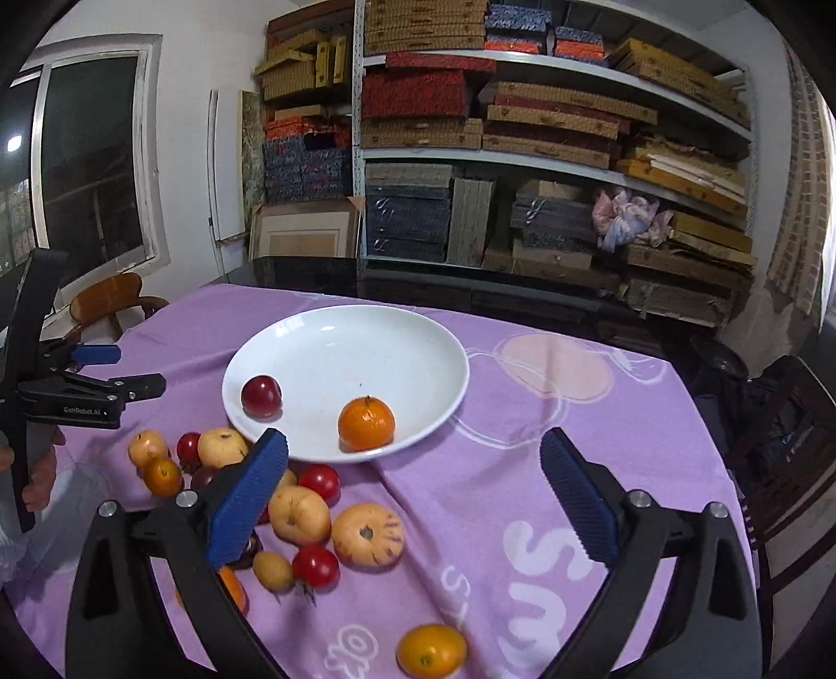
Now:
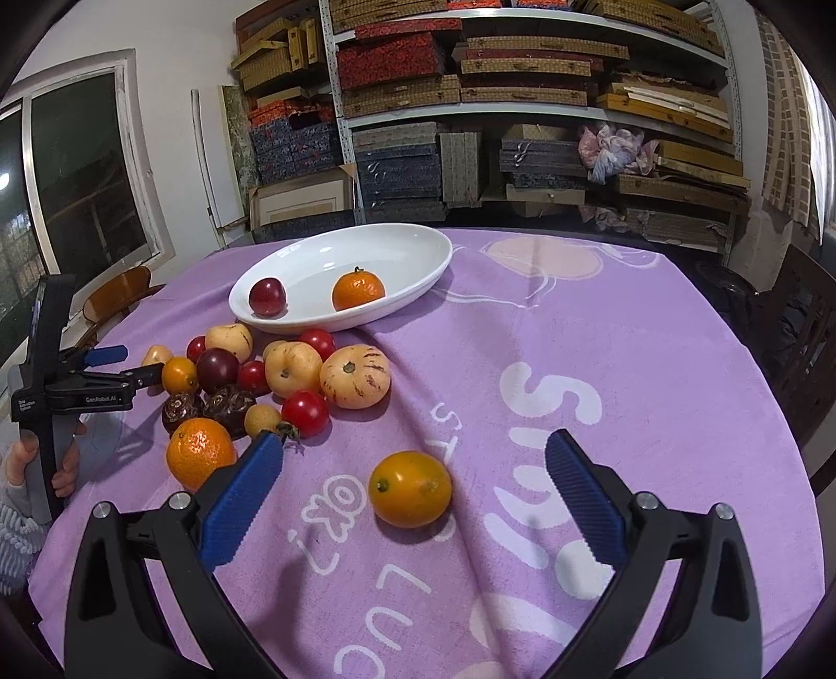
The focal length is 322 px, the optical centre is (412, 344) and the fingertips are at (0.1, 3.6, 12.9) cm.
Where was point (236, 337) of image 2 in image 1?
[233, 452]
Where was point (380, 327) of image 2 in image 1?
[389, 463]
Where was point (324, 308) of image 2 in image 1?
[328, 425]
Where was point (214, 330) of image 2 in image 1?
[209, 441]
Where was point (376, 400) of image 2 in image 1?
[389, 562]
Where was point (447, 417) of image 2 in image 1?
[458, 582]
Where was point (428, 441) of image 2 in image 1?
[438, 607]
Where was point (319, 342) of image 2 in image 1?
[324, 481]
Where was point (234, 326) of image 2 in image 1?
[229, 435]
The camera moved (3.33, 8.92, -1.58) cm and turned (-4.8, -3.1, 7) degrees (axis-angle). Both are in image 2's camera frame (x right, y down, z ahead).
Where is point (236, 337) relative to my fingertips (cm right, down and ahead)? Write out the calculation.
In image 1: (233, 452)
Lens distortion: too large to triangulate
Depth ≈ 25.5 cm
Right of the camera ≈ -15.5 cm
Down from the camera ≈ -0.7 cm
From the fingertips = (right, down, depth) - fingertips = (-15.5, -0.7, 25.5) - (0.1, 3.6, 12.9) = (-15.6, -4.3, 12.6) cm
Between the fingers? no
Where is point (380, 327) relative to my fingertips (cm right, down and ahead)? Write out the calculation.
In image 1: (389, 463)
Lens distortion: small
With the camera's turn undone = (389, 463) rotated by (4.8, 3.1, -7) degrees = (419, 434)
Parallax in y = 434 - 327 = 107 px
Pixels from centre = 434 - 344 = 90 px
Depth = (focal length × move down - pixels from centre × move ahead) / parallax = (322 × 8.92 - 90 × (-1.58)) / 107 = (2872.24 - (-142.2)) / 107 = 3014.44 / 107 = 28.2 cm
Right of the camera = (x - centre x) × depth / focal length = (380 - 412) × 28.2 / 322 = -2.8 cm
Down from the camera = (y - centre y) × depth / focal length = (327 - 344) × 28.2 / 322 = -1.5 cm
From the fingertips = (right, down, depth) - fingertips = (-2.8, -1.5, 28.2) - (0.1, 3.6, 12.9) = (-2.9, -5.1, 15.3) cm
Between the fingers? no
